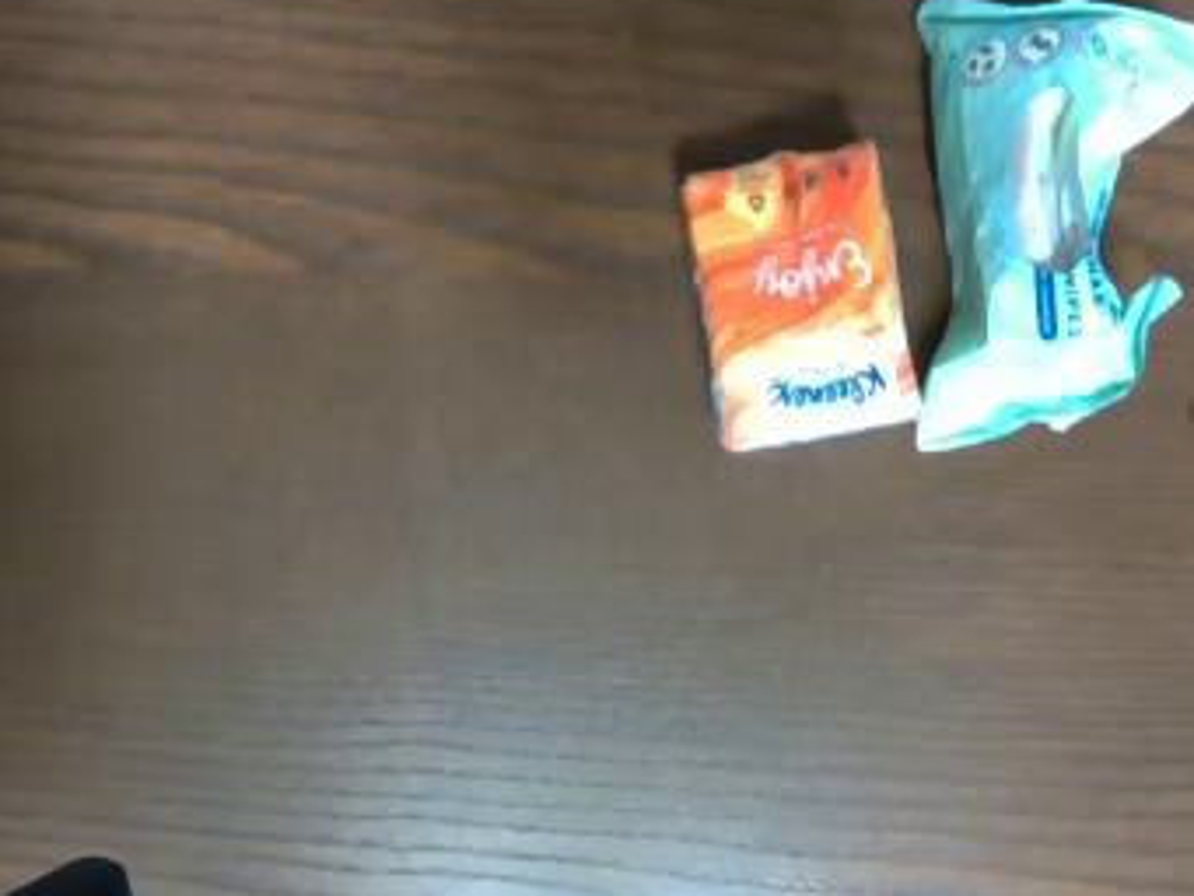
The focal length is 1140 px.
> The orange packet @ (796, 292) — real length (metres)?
0.075 metres
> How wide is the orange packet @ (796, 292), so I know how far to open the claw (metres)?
0.051 metres
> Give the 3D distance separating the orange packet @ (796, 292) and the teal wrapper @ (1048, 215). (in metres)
0.066 metres
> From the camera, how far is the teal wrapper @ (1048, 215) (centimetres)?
28.6 centimetres
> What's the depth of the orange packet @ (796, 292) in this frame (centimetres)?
29.1 centimetres
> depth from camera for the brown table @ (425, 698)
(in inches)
12.7 inches
